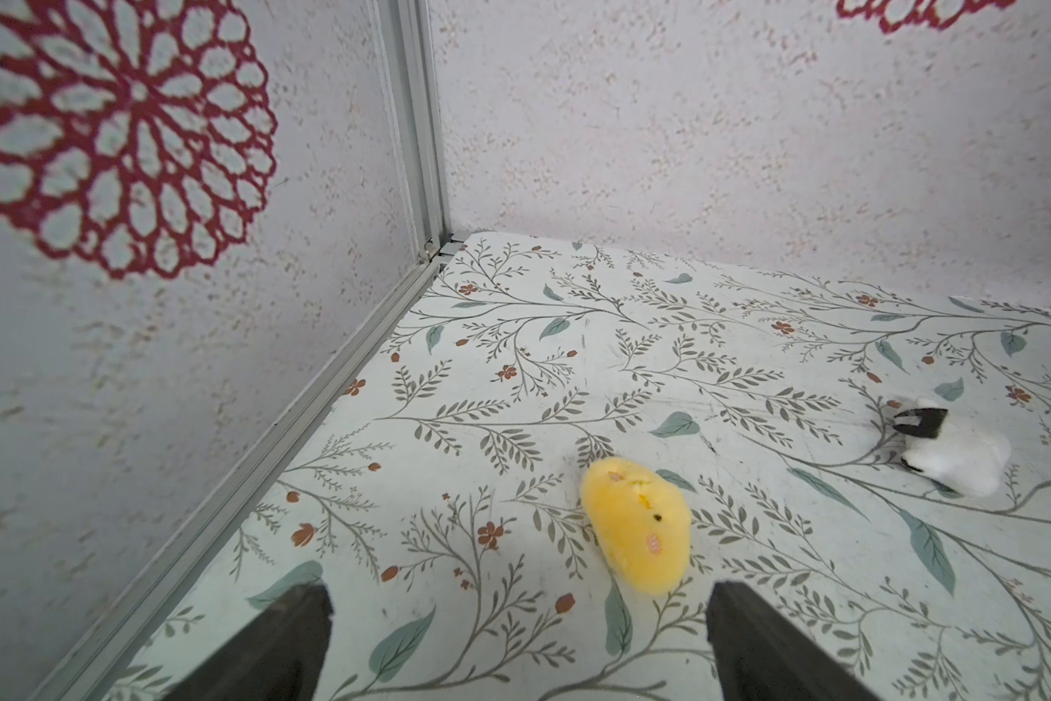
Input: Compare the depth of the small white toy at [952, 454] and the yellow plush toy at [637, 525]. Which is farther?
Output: The small white toy is farther.
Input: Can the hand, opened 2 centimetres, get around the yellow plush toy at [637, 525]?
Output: no
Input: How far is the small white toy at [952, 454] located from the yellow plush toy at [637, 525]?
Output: Best guess: 178 millimetres.
